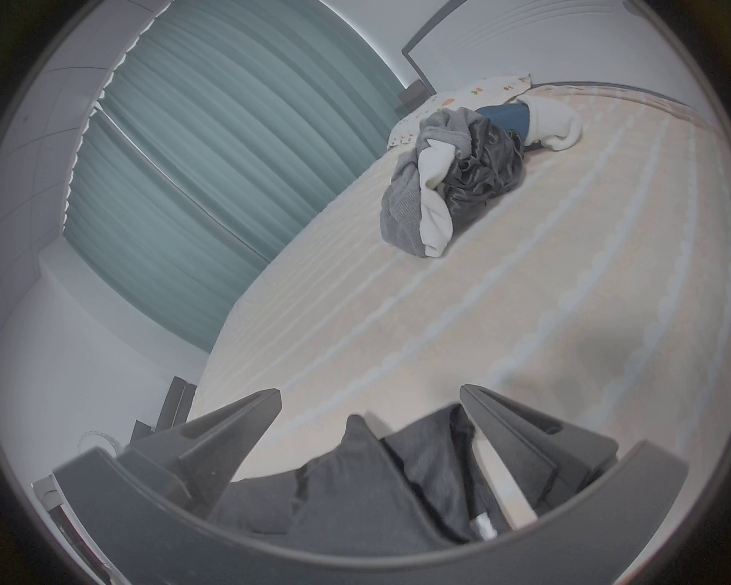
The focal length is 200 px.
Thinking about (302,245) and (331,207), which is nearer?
(302,245)

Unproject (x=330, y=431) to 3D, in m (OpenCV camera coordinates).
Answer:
(-0.041, 0.165, 0.205)

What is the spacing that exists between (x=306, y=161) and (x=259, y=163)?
13.80 inches

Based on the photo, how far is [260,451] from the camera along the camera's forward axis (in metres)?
0.25

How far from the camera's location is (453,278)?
223mm

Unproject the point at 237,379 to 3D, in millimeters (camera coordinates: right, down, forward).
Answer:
(-364, 247, 477)

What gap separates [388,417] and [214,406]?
66.1 cm

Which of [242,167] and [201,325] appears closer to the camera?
[242,167]

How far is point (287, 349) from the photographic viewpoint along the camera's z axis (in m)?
0.38

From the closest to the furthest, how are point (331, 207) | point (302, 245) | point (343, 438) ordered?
point (343, 438) < point (302, 245) < point (331, 207)

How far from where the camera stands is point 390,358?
21.6 cm

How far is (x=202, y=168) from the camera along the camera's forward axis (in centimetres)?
106.8

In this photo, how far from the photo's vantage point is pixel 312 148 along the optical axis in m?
1.22

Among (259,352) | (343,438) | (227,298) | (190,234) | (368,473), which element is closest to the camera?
(368,473)

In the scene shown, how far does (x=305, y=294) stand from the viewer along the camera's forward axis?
1.580ft

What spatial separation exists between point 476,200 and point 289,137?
4.955 feet

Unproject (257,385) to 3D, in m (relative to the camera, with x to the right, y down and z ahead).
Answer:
(-0.236, 0.203, 0.379)

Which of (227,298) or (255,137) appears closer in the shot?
(255,137)

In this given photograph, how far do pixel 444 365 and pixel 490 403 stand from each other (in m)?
0.11

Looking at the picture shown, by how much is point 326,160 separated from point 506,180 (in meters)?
1.43

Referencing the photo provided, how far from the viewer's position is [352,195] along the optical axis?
814mm

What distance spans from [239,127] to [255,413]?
174.3 cm

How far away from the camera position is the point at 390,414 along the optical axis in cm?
17.5
